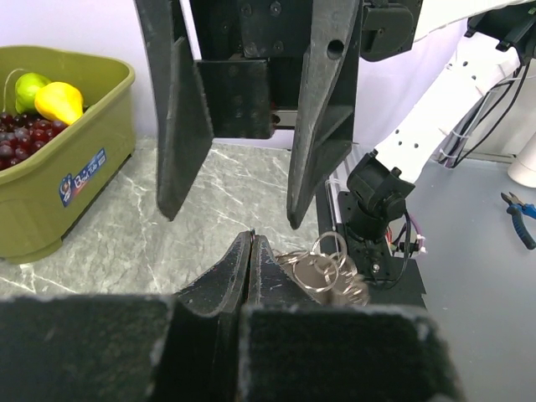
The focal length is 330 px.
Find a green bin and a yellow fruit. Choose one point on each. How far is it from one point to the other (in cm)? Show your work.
Green bin: pixel (48, 188), depth ≈ 42.0 cm
Yellow fruit: pixel (59, 100), depth ≈ 56.5 cm
Gap across the image ≈ 17.9 cm
Depth gap = 56.5 - 42.0 = 14.5 cm
Distance = √(gap across the image² + depth gap²) = √(17.9² + 14.5²) = 23.0 cm
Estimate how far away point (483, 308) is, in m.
0.487
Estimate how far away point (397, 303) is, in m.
0.476
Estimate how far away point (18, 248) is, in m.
0.433
